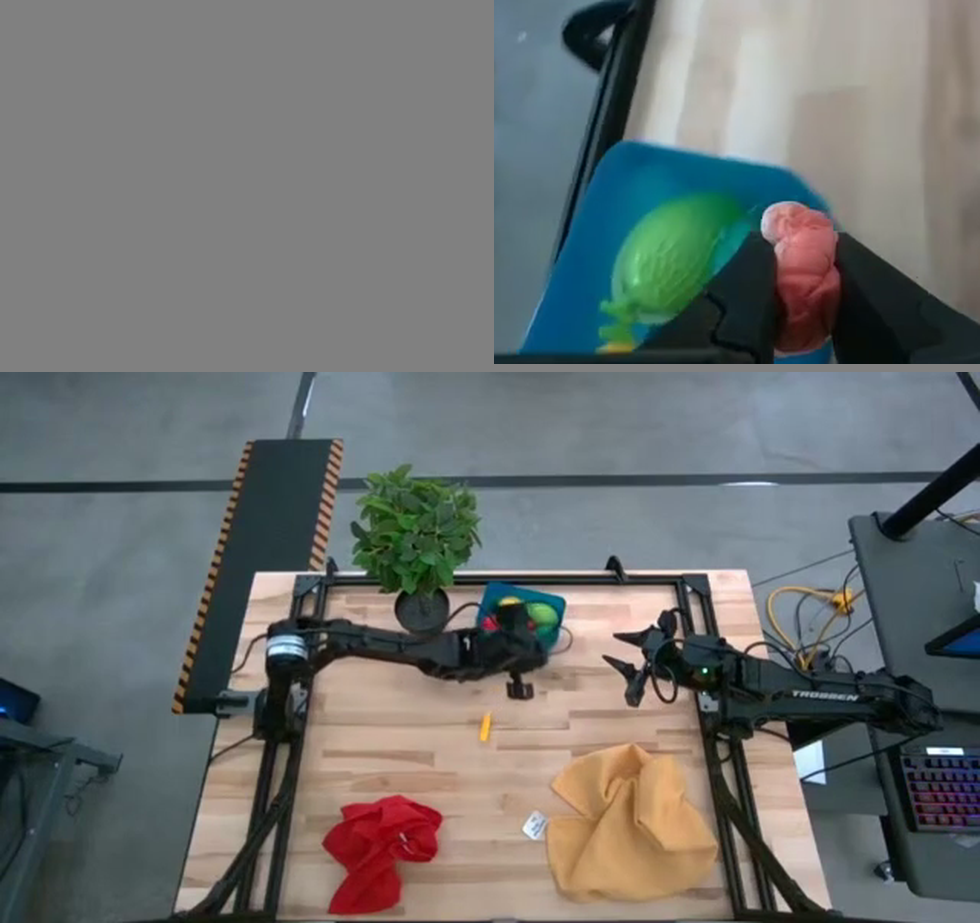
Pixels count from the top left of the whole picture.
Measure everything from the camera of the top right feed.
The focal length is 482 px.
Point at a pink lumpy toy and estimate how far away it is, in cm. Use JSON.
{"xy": [803, 277], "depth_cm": 9.1}
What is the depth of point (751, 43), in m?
0.315
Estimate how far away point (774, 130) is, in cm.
27.8
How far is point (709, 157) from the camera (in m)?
0.203
